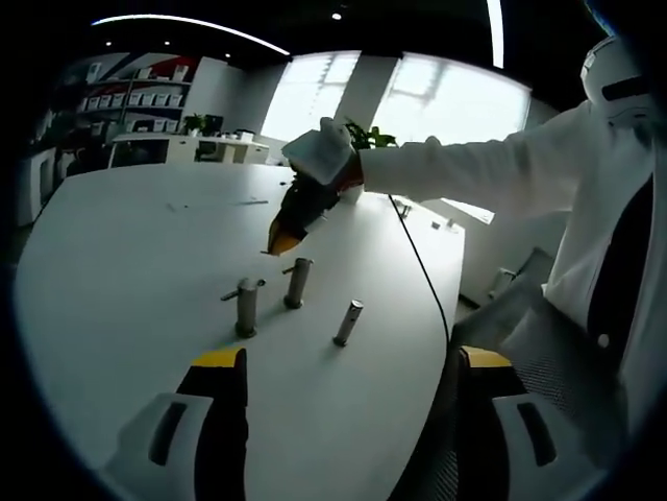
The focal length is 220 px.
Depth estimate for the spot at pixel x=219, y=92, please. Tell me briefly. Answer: Approximately 335 centimeters.
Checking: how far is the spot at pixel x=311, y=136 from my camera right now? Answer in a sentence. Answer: That's 23 centimeters.
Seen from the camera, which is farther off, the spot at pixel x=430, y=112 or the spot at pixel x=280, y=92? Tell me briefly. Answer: The spot at pixel x=280, y=92.
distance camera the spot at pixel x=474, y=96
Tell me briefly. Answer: Around 175 centimeters.
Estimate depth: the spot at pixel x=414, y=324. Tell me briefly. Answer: Estimated at 33 centimeters.
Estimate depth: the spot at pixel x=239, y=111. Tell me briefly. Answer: Roughly 381 centimeters from the viewpoint.
